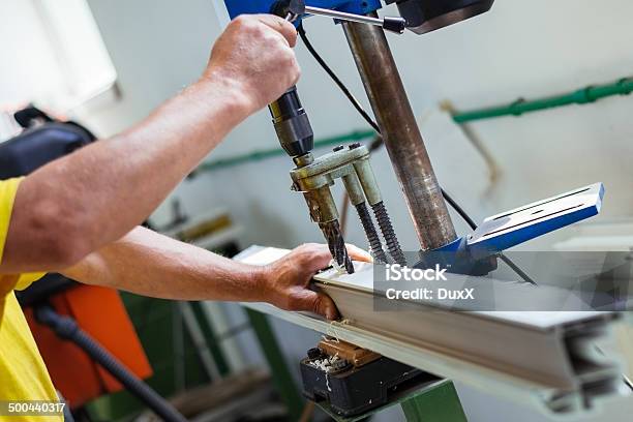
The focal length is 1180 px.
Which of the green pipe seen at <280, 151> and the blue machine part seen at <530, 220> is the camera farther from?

the green pipe

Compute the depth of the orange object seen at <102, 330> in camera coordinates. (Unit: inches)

around 101.8 inches

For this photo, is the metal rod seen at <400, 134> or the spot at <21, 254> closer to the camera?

the spot at <21, 254>

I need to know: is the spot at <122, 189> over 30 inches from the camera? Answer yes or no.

yes

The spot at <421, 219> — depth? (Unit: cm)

around 151.4 centimetres

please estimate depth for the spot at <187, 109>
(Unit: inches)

around 51.7 inches

